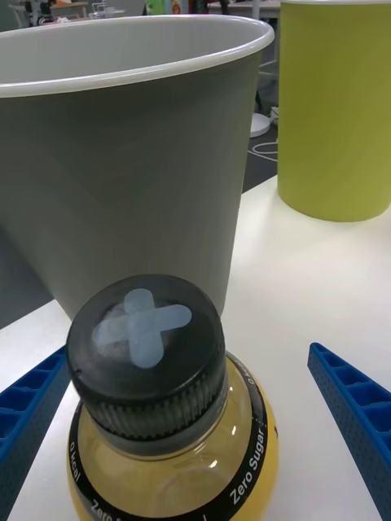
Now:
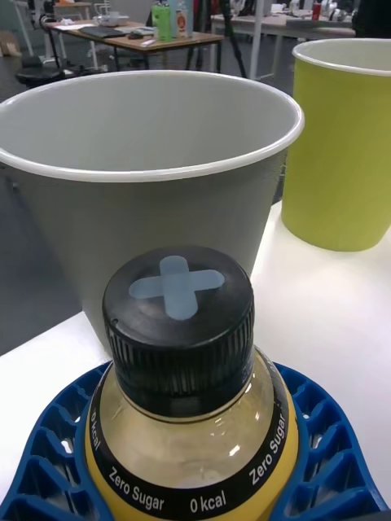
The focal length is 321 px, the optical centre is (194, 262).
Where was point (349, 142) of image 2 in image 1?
[343, 92]
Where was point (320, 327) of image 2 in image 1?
[318, 302]
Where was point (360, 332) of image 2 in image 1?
[364, 305]
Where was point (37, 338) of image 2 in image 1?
[9, 325]
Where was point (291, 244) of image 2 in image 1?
[287, 217]
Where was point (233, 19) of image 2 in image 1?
[230, 5]
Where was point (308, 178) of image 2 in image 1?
[300, 141]
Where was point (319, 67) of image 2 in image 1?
[303, 5]
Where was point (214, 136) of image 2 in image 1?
hidden
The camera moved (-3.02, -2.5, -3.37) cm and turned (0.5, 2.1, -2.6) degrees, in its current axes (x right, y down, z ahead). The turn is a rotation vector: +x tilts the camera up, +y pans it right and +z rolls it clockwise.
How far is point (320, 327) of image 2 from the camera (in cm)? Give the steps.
In image 1: (318, 302)
Lens distortion: small
With the camera's turn undone = (318, 302) rotated by (-0.5, -2.1, 2.6) degrees = (303, 310)
Disparity in x = 303 - 320 = -17 px
Pixels from centre = 303 - 194 = 109 px
Depth = (focal length * move right - pixels from centre * move ahead) / disparity = (321 * (-3.02) - 109 * (-3.37)) / (-17) = (-969.42 - (-367.33)) / (-17) = -602.09 / (-17) = 35.4 cm
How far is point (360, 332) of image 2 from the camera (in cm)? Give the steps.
In image 1: (364, 305)
Lens distortion: small
With the camera's turn undone = (364, 305) rotated by (-0.5, -2.1, 2.6) degrees = (347, 314)
Disparity in y = 314 - 332 = -18 px
Pixels from centre = 314 - 262 = 52 px
Depth = (focal length * move down - pixels from centre * move ahead) / disparity = (321 * (-2.5) - 52 * (-3.37)) / (-18) = (-802.5 - (-175.24)) / (-18) = -627.26 / (-18) = 34.8 cm
